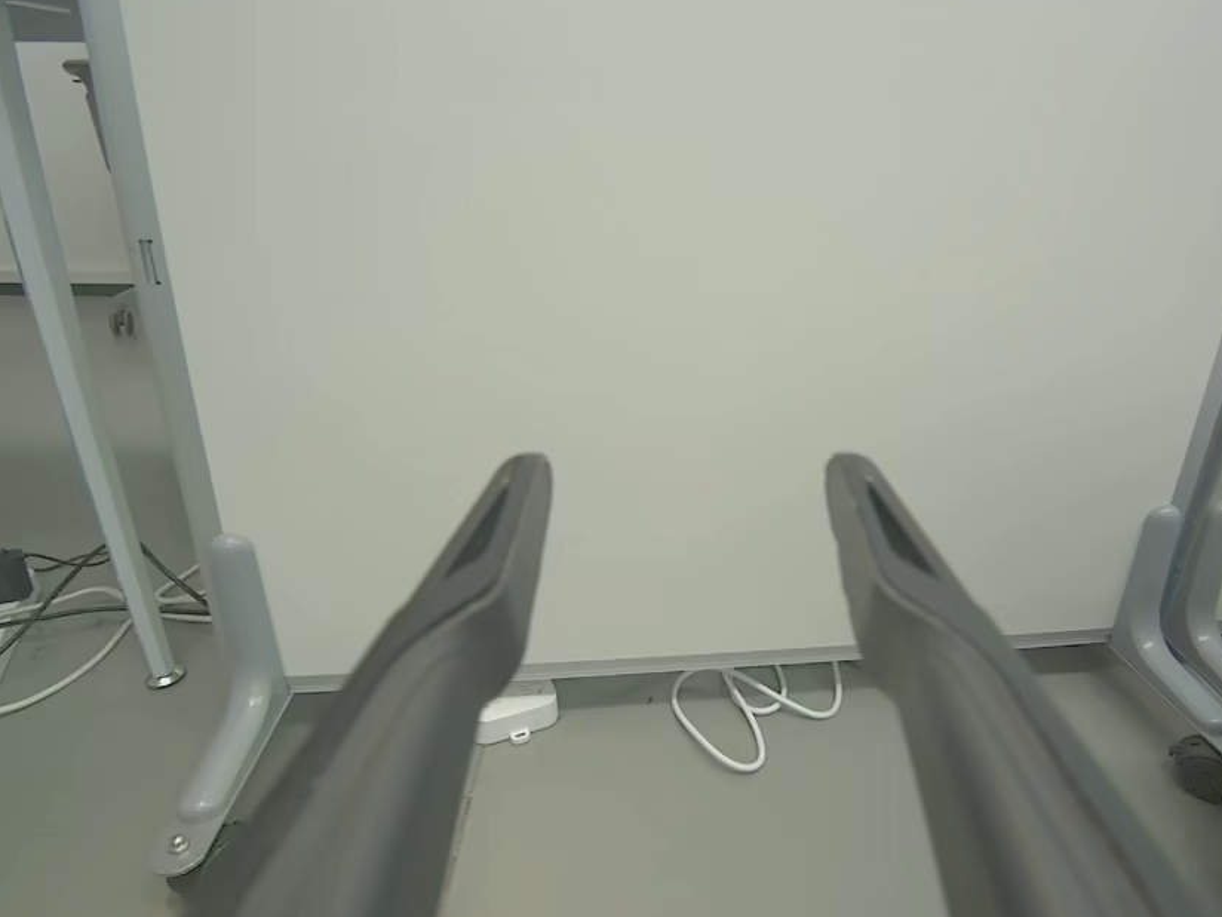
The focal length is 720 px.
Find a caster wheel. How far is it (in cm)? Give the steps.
Position in the image: (1194, 756)
Edge pixels: (1187, 736), (1216, 803)
Span in the image = √((1216 − 1187)² + (803 − 736)²) = 73 px
Actual span ≈ 7.4 cm
Distance from the camera = focal length × actual span / span in the image = 720 × 7.4 / 73 = 73.0 cm
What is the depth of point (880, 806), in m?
0.705
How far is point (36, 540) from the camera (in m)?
1.095
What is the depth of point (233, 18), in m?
0.514
